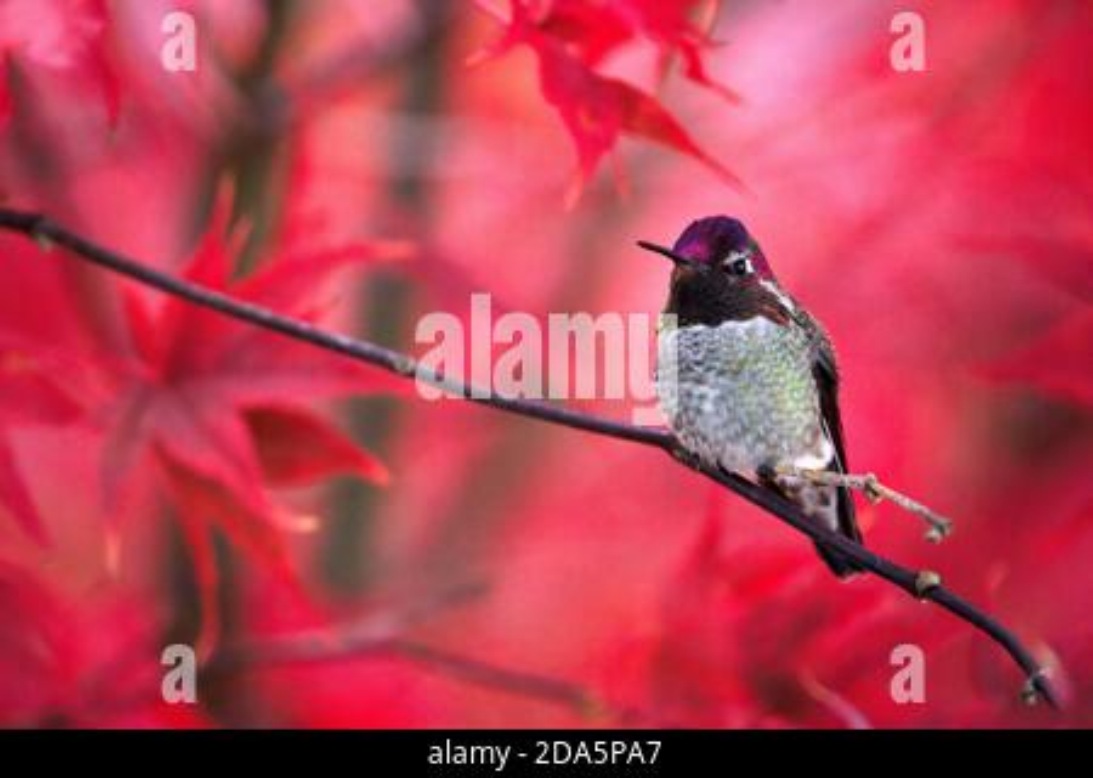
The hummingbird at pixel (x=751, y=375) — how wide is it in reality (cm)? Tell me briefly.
The estimated width of the hummingbird at pixel (x=751, y=375) is 4.1 cm.
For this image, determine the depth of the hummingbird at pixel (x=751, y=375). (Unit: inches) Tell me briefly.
From the viewpoint of this photo, the hummingbird at pixel (x=751, y=375) is 20.5 in away.
